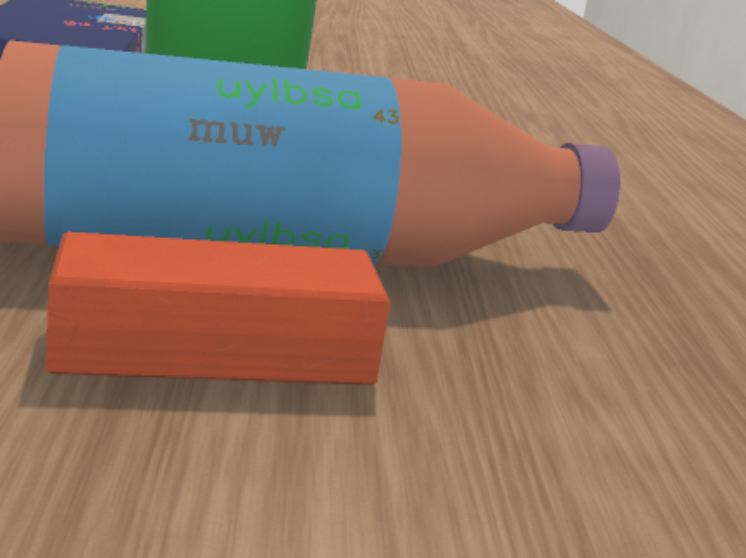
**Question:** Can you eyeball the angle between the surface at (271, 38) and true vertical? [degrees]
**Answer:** 1

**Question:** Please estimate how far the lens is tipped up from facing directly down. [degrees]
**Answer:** 66

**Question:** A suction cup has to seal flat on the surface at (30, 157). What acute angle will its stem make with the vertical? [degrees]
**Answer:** 79

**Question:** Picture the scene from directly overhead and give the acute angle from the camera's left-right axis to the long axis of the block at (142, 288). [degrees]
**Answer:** 11

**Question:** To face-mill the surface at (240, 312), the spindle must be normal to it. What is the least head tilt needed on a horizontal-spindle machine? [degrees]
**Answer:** 0

